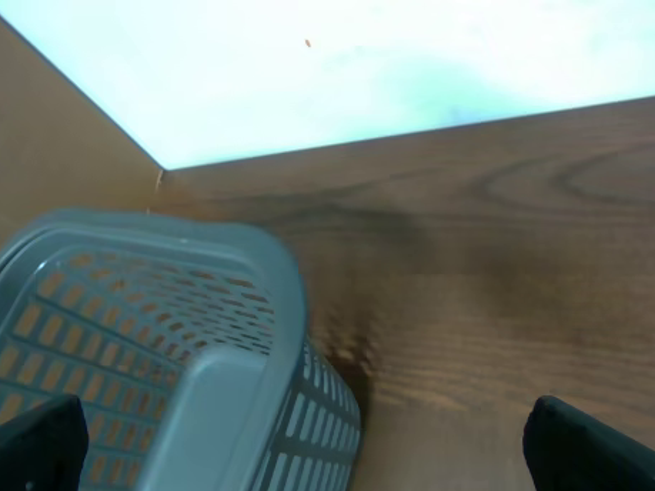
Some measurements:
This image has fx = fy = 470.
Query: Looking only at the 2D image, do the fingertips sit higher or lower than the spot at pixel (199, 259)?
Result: lower
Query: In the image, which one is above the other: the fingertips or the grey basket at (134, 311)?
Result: the grey basket at (134, 311)
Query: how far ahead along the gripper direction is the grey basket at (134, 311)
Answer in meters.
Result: approx. 0.327 m
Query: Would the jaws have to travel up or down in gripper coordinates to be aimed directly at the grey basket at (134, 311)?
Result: down
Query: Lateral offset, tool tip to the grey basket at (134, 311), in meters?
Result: left 0.169 m
